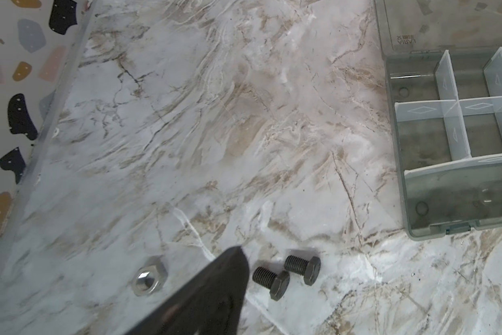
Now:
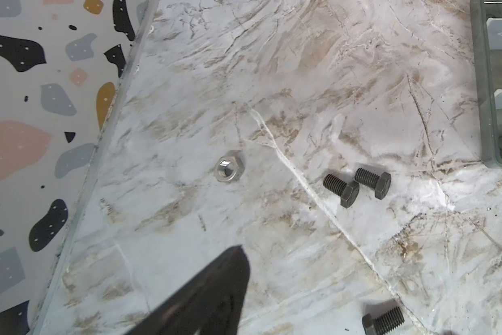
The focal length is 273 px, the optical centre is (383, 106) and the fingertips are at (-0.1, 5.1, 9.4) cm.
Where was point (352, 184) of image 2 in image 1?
[281, 276]
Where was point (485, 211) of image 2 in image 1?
[410, 277]
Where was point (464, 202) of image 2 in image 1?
[391, 272]
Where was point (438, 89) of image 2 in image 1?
[362, 163]
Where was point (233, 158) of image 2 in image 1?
[153, 267]
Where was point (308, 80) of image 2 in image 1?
[234, 170]
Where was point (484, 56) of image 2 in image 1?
[395, 134]
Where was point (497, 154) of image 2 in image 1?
[409, 228]
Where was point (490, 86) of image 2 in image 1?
[400, 165]
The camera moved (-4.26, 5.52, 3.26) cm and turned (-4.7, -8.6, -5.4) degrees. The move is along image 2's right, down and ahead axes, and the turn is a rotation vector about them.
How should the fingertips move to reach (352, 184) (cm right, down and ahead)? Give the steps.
Match in image 1: (281, 276)
Lens distortion: small, but non-square pixels can throw off triangulation
Depth by eye ≈ 26.2 cm
Right of the camera ≈ -3.0 cm
Down from the camera ≈ 6.9 cm
Offset = (right, down, depth) - fingertips = (-3.0, 6.9, 26.2) - (-0.1, 5.1, 9.4) = (-2.9, 1.8, 16.8) cm
If I closed now, would that point be between the fingertips? no
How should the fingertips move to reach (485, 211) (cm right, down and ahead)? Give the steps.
Match in image 1: (410, 277)
Lens distortion: small
Corrected for the turn = (410, 277) rotated by (4.7, 8.6, 5.4) degrees = (435, 254)
Parallax in x = 435 - 485 = -50 px
Pixels from centre = 435 - 383 = 52 px
Depth = (focal length · move right - pixels from centre · move ahead) / parallax = (273 · (-4.26) - 52 · 3.26) / (-50) = (-1162.98 - 169.52) / (-50) = -1332.5 / (-50) = 26.6 cm
Right of the camera ≈ 10.0 cm
Down from the camera ≈ 9.5 cm
Offset = (right, down, depth) - fingertips = (10.0, 9.5, 26.6) - (-0.1, 5.1, 9.4) = (10.1, 4.4, 17.2) cm
If I closed now, would that point be between the fingertips? no
